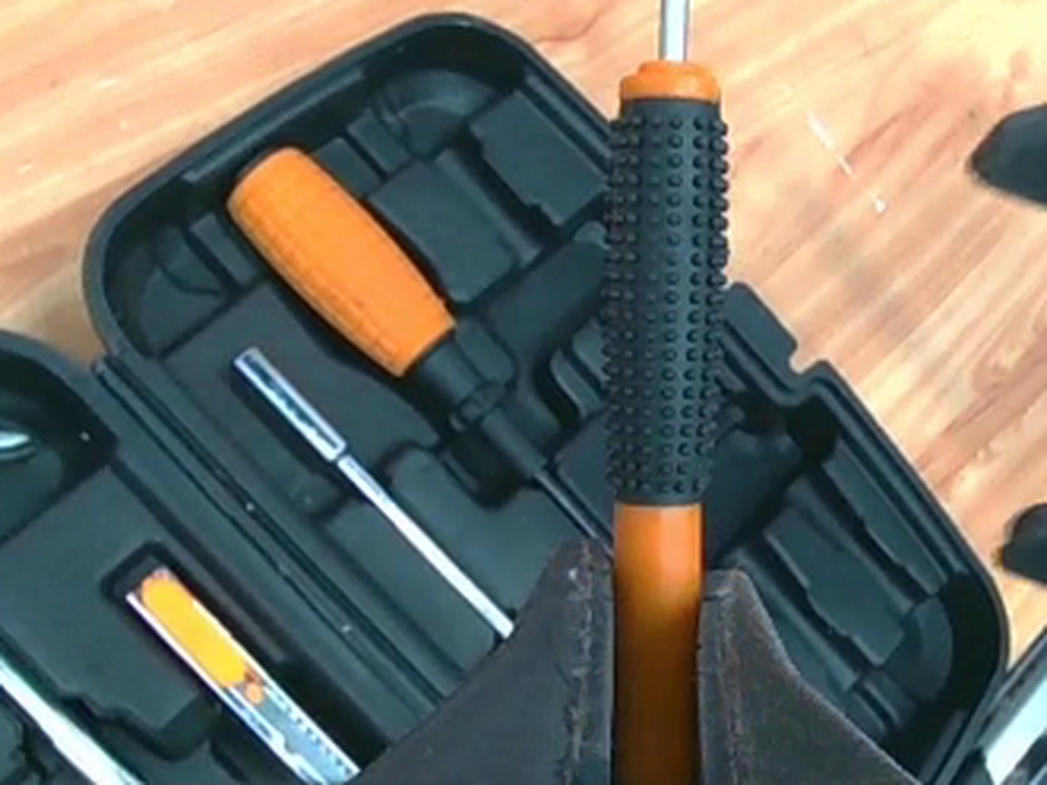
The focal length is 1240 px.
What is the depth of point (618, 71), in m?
0.40
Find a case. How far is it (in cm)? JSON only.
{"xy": [159, 466], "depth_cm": 27.4}
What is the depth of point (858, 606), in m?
0.35
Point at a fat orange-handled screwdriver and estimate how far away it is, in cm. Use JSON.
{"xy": [665, 197], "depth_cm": 12.4}
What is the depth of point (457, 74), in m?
0.35
